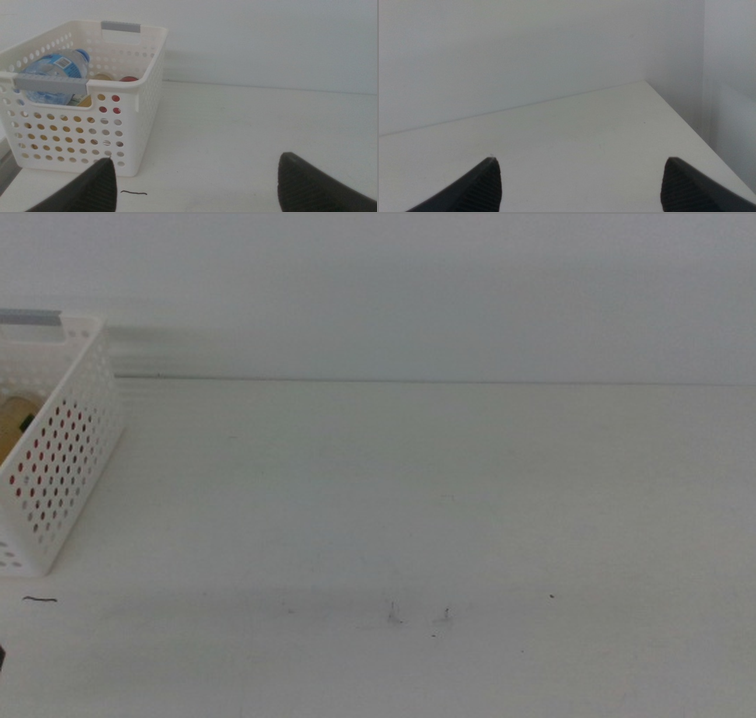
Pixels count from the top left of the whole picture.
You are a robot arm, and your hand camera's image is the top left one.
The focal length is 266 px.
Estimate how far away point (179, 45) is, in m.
0.612
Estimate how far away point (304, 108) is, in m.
0.578
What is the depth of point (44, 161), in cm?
35.2
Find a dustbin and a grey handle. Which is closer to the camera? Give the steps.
Dustbin: at (71, 135), depth: about 32.2 cm
Grey handle: at (121, 27), depth: about 50.2 cm
Comparison: 32.2 < 50.2
Closer to the camera: dustbin
